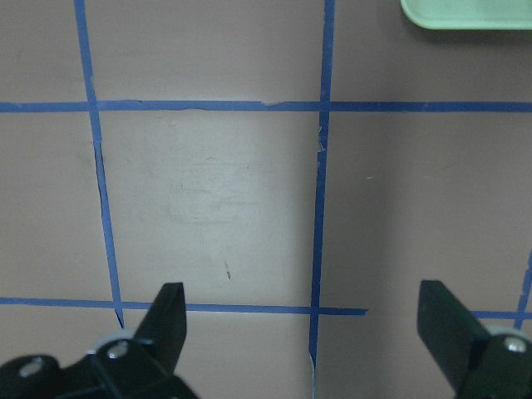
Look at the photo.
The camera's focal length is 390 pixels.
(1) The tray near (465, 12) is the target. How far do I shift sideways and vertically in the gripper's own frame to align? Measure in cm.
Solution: 16.3 centimeters right; 16.6 centimeters up
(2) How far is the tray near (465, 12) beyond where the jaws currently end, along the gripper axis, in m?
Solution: 0.246 meters
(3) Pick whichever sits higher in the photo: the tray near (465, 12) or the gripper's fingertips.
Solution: the tray near (465, 12)
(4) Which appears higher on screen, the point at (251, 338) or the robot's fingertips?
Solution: the robot's fingertips
